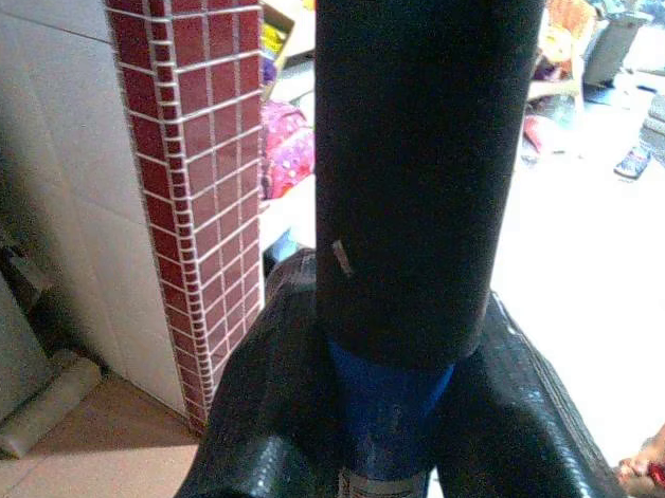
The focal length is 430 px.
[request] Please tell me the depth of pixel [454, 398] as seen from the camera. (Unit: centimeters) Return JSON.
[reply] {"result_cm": 6.3}
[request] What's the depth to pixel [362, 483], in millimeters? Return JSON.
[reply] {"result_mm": 73}
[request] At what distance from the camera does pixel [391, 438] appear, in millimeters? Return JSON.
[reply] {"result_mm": 66}
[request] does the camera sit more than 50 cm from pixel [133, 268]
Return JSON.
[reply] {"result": true}
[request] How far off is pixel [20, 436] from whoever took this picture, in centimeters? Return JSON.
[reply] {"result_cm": 82.2}
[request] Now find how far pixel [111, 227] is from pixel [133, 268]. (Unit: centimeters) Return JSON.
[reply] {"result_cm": 7.1}
